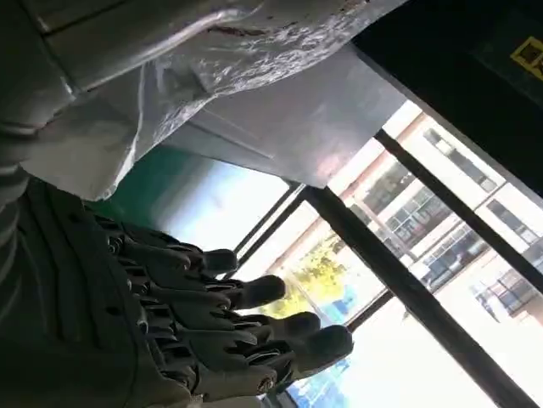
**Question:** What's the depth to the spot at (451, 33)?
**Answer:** 0.322 m

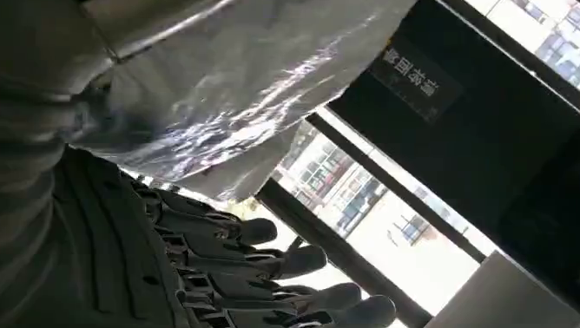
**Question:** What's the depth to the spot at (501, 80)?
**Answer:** 0.335 m

